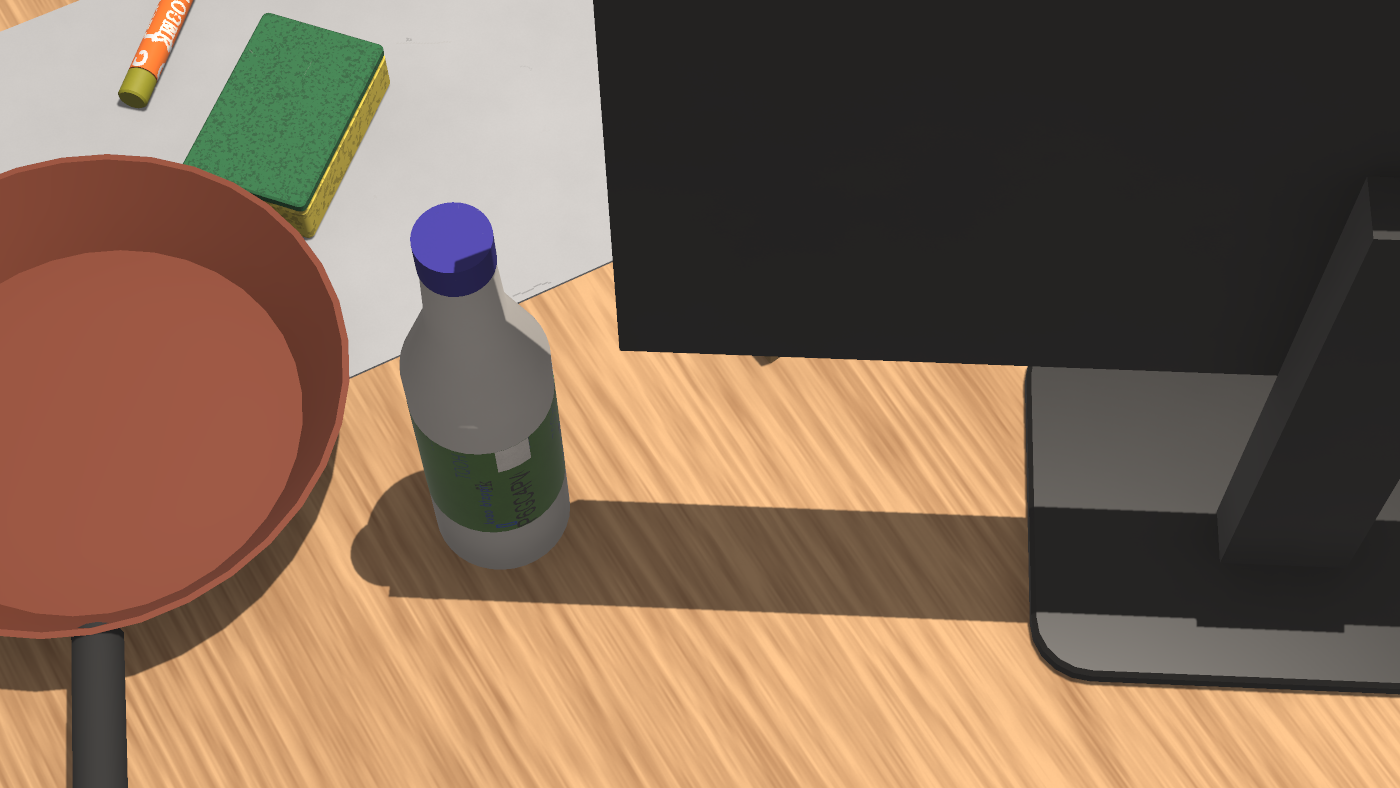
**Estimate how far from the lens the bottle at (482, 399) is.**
90.3 centimetres

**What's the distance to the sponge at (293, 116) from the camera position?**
110.9 centimetres

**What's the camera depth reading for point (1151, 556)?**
102.5 centimetres

